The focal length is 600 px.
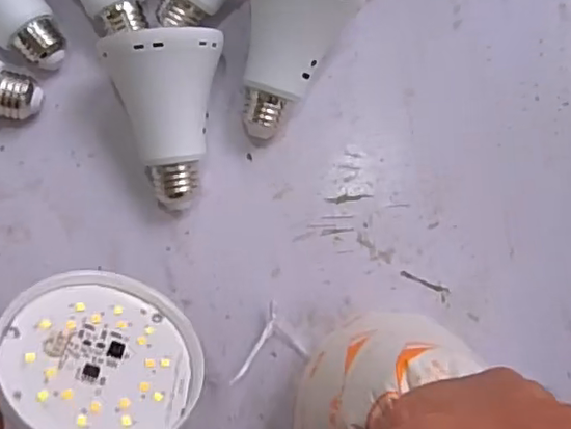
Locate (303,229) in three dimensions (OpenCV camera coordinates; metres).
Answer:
(0.010, 0.005, 0.328)

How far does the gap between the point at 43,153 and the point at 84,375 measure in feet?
0.598

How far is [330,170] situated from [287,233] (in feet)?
0.135

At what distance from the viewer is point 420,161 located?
326mm

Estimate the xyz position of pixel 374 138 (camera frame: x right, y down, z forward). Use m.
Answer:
(0.050, -0.044, 0.329)

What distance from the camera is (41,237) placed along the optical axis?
0.339m

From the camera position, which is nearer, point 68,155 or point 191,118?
point 191,118

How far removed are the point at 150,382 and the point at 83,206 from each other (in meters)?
0.156

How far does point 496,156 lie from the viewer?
0.323 metres

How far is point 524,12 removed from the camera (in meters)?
0.330

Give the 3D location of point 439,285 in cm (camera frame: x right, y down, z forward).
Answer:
(8.0, 3.4, 31.9)

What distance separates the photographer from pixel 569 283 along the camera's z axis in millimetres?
314

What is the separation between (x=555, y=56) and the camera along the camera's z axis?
32.7 centimetres

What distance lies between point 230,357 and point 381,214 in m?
0.106

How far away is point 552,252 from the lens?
1.036 ft

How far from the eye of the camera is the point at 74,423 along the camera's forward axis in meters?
0.190

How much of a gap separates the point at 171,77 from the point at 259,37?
0.051 meters

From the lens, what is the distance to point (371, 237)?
325mm
